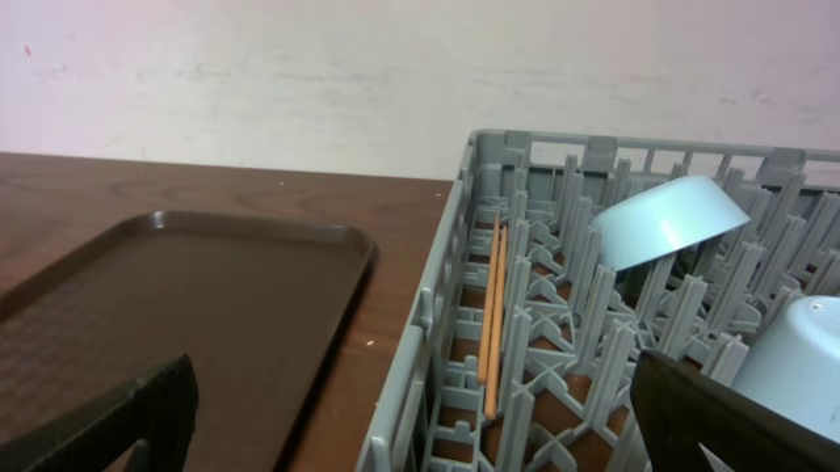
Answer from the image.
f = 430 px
- Compare the grey rack at (617, 327) and the wooden chopstick at (494, 244): which is nearer the fingertips?
- The grey rack
- Q: how far are the fingertips from the brown tray at (226, 289)?
- Approx. 35.0 cm
